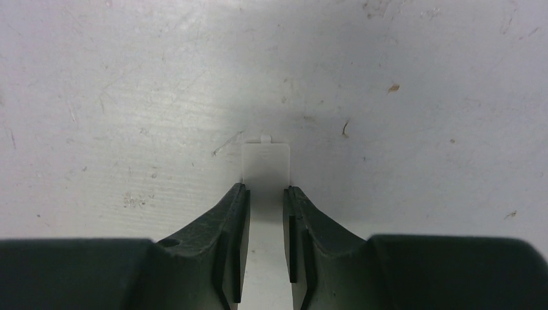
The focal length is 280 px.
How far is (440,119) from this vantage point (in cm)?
13.4

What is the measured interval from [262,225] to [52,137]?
4.65 inches

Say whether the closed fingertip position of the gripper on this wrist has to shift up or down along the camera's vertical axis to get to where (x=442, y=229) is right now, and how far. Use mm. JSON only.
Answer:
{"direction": "down", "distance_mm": 26}

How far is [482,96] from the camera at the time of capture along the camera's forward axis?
5.10 inches

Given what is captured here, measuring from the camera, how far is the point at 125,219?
0.530 ft

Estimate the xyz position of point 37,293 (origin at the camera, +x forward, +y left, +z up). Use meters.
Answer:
(0.029, 0.025, -0.015)

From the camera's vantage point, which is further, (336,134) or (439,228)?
(439,228)

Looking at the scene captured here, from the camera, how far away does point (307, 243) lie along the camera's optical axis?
0.074m

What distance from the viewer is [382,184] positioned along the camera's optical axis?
150 mm

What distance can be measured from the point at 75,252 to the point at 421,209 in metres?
0.165

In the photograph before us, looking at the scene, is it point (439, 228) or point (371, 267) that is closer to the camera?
point (371, 267)

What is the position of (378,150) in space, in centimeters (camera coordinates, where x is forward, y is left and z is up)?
(14.2, -5.4, 0.2)

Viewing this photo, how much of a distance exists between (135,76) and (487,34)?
155mm

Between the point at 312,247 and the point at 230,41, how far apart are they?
0.304 ft

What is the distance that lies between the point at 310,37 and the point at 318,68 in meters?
0.014

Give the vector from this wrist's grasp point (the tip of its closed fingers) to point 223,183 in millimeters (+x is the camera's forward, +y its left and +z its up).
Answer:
(1, 23, 3)

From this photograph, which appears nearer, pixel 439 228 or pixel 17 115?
pixel 17 115

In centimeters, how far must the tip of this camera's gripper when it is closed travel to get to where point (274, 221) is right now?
2.3

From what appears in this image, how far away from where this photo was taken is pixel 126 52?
123 mm

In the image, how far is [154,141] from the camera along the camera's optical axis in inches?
5.54

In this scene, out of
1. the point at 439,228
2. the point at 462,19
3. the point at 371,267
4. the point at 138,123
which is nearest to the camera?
the point at 371,267

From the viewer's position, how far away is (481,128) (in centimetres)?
13.6

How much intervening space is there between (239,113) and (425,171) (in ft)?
0.331

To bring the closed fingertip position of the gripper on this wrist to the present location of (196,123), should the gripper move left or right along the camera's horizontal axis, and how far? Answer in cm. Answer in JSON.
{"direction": "left", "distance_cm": 3.4}

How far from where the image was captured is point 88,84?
129 millimetres

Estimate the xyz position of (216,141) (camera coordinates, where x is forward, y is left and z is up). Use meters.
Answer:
(0.140, 0.028, 0.006)

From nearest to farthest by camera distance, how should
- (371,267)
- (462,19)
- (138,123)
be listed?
(371,267) → (462,19) → (138,123)
